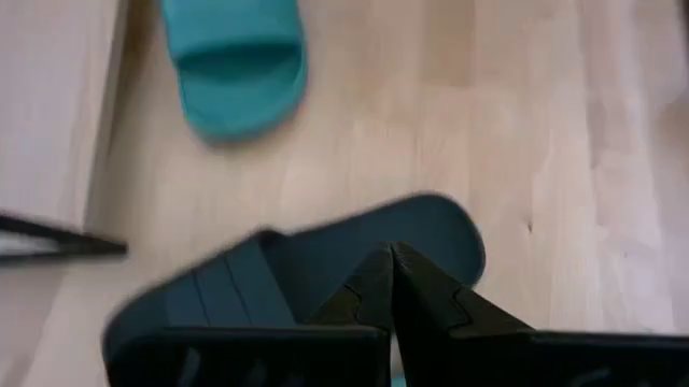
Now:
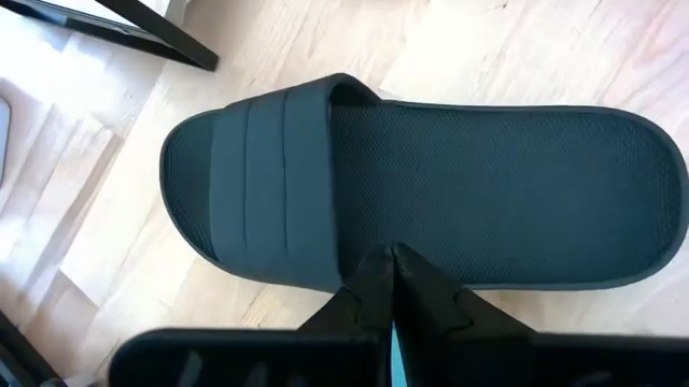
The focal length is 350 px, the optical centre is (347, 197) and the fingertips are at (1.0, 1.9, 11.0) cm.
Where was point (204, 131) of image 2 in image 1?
[157, 304]
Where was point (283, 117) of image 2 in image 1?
[230, 271]
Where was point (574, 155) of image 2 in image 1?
[414, 223]
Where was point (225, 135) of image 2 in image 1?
[178, 299]
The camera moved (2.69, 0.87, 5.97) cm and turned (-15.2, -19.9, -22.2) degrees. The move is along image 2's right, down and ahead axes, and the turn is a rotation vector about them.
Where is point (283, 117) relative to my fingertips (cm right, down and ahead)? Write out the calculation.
In image 1: (230, 271)
Lens distortion: small
With the camera's turn undone = (230, 271) rotated by (15.2, 19.9, 22.2) degrees = (353, 153)
Disparity in x = 353 - 283 = 70 px
Pixels from centre = 353 - 347 = 6 px
Depth = (focal length * move right - pixels from centre * move ahead) / disparity = (350 * 2.69 - 6 * 5.97) / 70 = (941.5 - 35.82) / 70 = 905.68 / 70 = 12.9 cm
Right of the camera = (x - centre x) * depth / focal length = (283 - 347) * 12.9 / 350 = -2.4 cm
Down from the camera = (y - centre y) * depth / focal length = (117 - 197) * 12.9 / 350 = -2.9 cm
From the fingertips = (right, down, depth) - fingertips = (-2.4, -2.9, 12.9) - (1.0, 1.9, 11.0) = (-3.4, -4.8, 1.9) cm
If I closed now, would that point be between the fingertips? no
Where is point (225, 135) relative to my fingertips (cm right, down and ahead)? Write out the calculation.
In image 1: (178, 299)
Lens distortion: small
With the camera's turn undone = (178, 299) rotated by (15.2, 19.9, 22.2) degrees = (305, 159)
Disparity in x = 305 - 225 = 80 px
Pixels from centre = 305 - 347 = -42 px
Depth = (focal length * move right - pixels from centre * move ahead) / disparity = (350 * 2.69 - (-42) * 5.97) / 80 = (941.5 - (-250.74)) / 80 = 1192.24 / 80 = 14.9 cm
Right of the camera = (x - centre x) * depth / focal length = (225 - 347) * 14.9 / 350 = -5.2 cm
Down from the camera = (y - centre y) * depth / focal length = (135 - 197) * 14.9 / 350 = -2.6 cm
From the fingertips = (right, down, depth) - fingertips = (-5.2, -2.6, 14.9) - (1.0, 1.9, 11.0) = (-6.2, -4.5, 3.9) cm
If I closed now, would that point be between the fingertips? no
